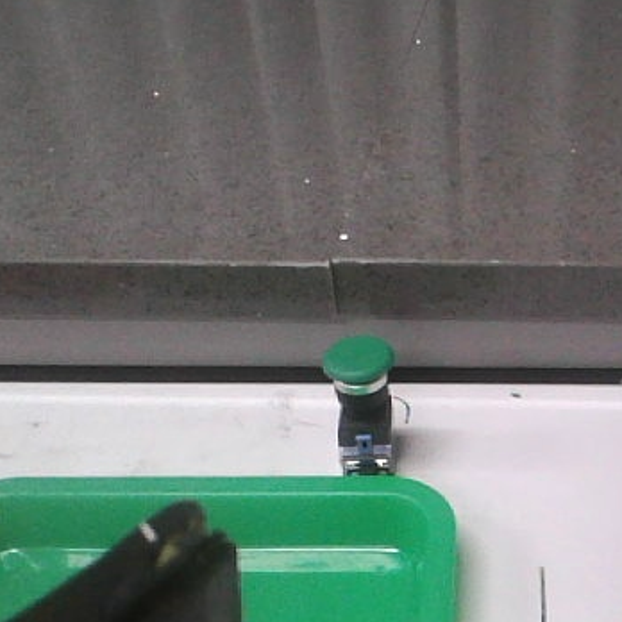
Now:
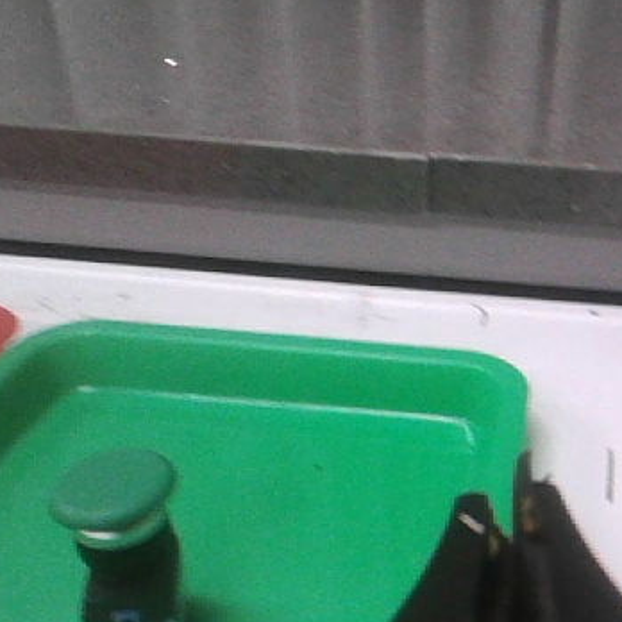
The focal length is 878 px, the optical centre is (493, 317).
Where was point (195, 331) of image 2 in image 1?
[111, 485]
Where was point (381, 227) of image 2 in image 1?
[293, 328]
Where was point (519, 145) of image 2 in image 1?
[422, 237]
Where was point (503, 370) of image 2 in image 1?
[429, 499]
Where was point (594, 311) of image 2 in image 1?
[515, 393]
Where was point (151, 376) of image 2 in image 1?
[69, 535]
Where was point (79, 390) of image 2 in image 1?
[4, 555]
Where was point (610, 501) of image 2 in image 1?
out of view
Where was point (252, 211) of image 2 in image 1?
[157, 322]
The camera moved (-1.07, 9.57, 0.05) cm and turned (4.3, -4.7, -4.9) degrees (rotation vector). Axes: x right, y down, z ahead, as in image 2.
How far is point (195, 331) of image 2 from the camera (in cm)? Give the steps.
In image 1: (111, 485)
Lens distortion: small
With the camera's turn undone = (111, 485) rotated by (-4.3, 4.7, 4.9) degrees = (173, 518)
Parallax in y = 518 - 331 = 187 px
Pixels from centre = 518 - 317 = 201 px
Depth = (focal length × move down - pixels from centre × move ahead) / parallax = (878 × 9.57 - 201 × 0.05) / 187 = (8402.46 - 10.05) / 187 = 8392.41 / 187 = 44.9 cm
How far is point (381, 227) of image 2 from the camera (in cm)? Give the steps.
In image 1: (293, 328)
Lens distortion: small
With the camera's turn undone = (293, 328) rotated by (-4.3, 4.7, 4.9) degrees = (364, 379)
Parallax in y = 379 - 227 = 152 px
Pixels from centre = 379 - 317 = 62 px
Depth = (focal length × move down - pixels from centre × move ahead) / parallax = (878 × 9.57 - 62 × 0.05) / 152 = (8402.46 - 3.1) / 152 = 8399.36 / 152 = 55.3 cm
